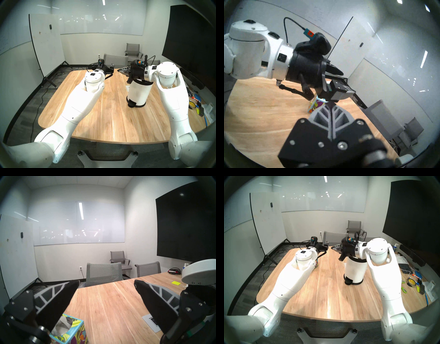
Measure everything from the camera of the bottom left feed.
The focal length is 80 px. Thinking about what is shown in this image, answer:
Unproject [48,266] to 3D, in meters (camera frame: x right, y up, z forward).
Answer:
(-1.688, -0.203, 2.159)

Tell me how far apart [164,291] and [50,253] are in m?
2.636

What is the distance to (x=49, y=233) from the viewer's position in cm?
205.1

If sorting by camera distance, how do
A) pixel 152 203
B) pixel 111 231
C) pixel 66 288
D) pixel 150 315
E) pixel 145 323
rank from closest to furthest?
pixel 66 288
pixel 145 323
pixel 150 315
pixel 152 203
pixel 111 231

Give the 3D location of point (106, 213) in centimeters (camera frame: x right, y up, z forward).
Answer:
(-4.0, 136.9, 236.8)

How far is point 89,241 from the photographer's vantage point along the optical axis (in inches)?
92.80

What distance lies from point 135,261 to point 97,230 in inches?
54.51

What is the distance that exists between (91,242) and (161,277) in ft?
6.440

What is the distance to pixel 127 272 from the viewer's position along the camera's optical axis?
265.4 centimetres

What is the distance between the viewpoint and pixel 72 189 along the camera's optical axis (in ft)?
6.658

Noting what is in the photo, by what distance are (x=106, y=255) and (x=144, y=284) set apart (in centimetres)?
245.7

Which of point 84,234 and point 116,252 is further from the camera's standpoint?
point 116,252

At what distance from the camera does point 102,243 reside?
2.454 metres

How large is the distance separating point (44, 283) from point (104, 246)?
6.932ft

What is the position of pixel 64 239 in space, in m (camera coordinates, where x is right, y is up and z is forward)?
(-1.184, 0.548, 2.179)

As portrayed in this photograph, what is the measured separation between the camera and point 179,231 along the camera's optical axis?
0.879m

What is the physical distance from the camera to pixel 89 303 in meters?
0.545

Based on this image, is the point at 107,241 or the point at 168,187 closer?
the point at 168,187

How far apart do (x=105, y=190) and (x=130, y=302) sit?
295.6 centimetres

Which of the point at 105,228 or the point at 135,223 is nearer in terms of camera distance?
the point at 135,223

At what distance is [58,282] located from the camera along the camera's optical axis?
2.279m

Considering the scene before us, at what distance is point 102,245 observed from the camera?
8.083 ft

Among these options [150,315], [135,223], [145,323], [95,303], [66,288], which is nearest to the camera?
[66,288]
